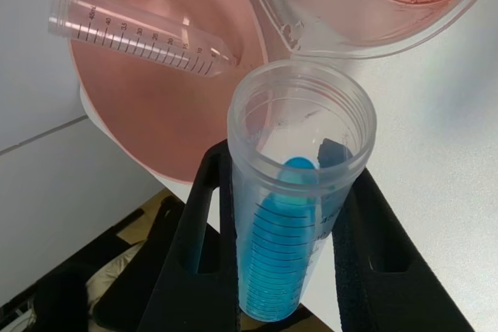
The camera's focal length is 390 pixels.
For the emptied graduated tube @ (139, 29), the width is 2.7 centimetres.
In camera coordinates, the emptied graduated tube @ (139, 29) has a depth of 22.6 centimetres.
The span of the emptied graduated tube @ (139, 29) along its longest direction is 11.3 centimetres.
